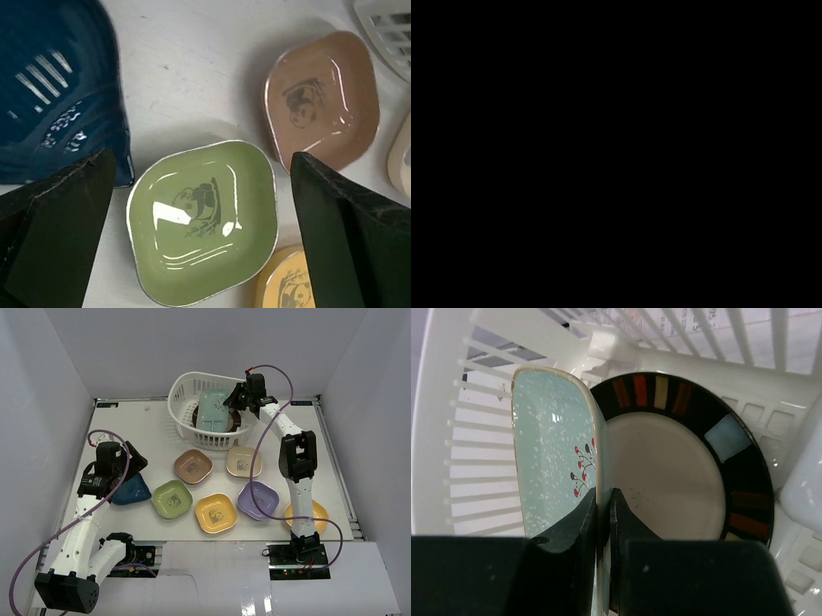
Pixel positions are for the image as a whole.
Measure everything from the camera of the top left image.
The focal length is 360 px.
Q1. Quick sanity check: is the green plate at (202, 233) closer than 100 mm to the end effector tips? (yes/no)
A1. no

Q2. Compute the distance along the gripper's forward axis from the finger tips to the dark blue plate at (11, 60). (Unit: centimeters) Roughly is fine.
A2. It's 11 cm.

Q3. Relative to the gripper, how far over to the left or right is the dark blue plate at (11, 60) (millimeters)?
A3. Maybe 138 mm to the left.

